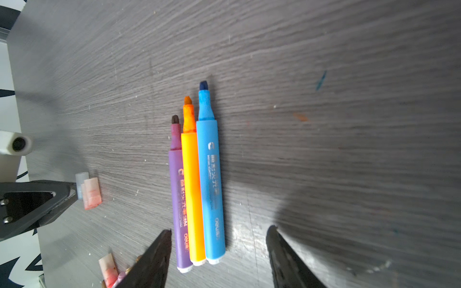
> depth of the purple pen at x=175, y=154
12.7 cm
> Would the blue pen at x=207, y=124 go between two walls 3 cm apart? Reply YES or NO.
YES
> how long is the thing, the blue pen at x=207, y=124
12.2 cm
> For the log: distance between the blue pen at x=207, y=124 and the orange pen at x=189, y=130?
1.6 cm
